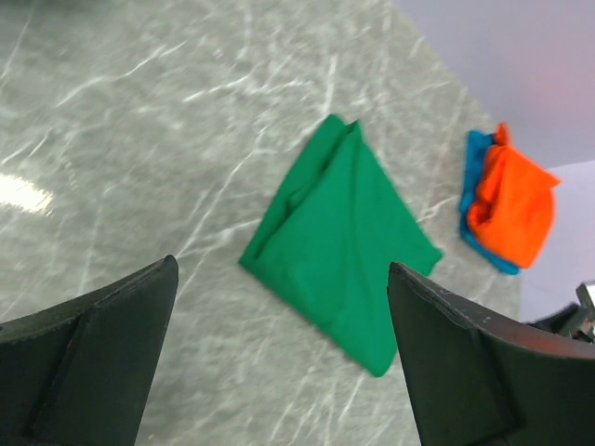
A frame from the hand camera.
How much space is there between your fingertips and the cloth @ (333,229)? 23.7 cm
